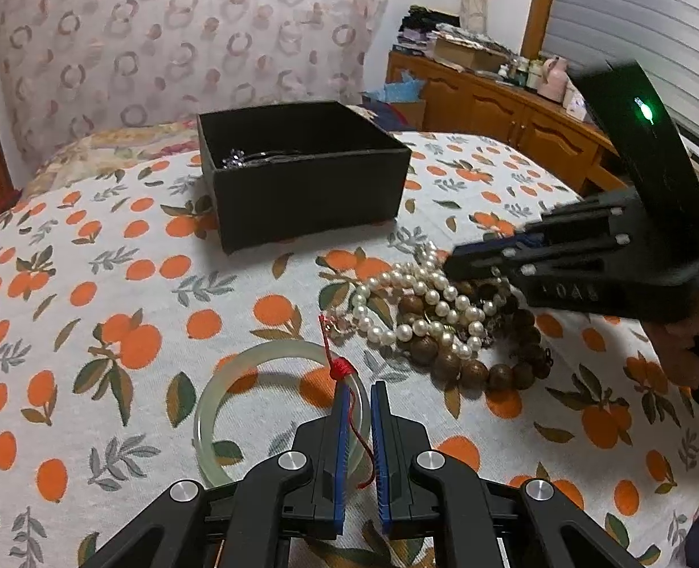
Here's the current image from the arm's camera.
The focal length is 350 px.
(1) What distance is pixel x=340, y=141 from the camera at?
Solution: About 11.8 in
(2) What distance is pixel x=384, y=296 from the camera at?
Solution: About 7.8 in
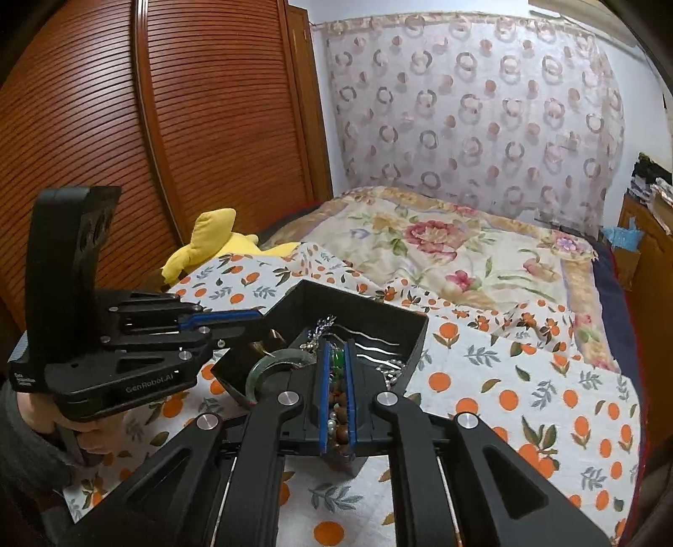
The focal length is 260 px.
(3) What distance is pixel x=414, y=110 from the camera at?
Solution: About 60.0 in
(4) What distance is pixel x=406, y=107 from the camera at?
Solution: About 60.6 in
